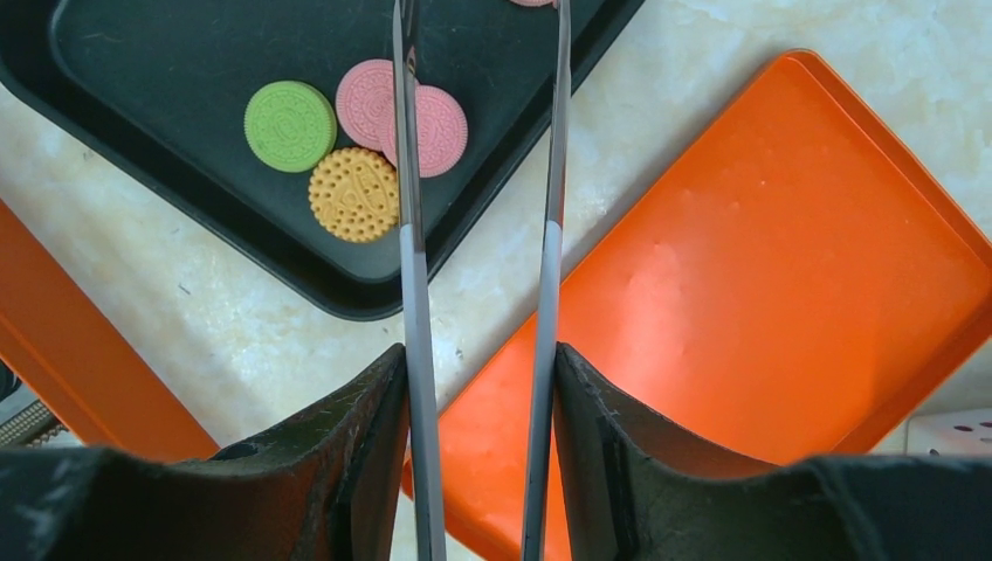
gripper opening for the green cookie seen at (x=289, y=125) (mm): 47
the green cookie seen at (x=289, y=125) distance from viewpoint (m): 0.254
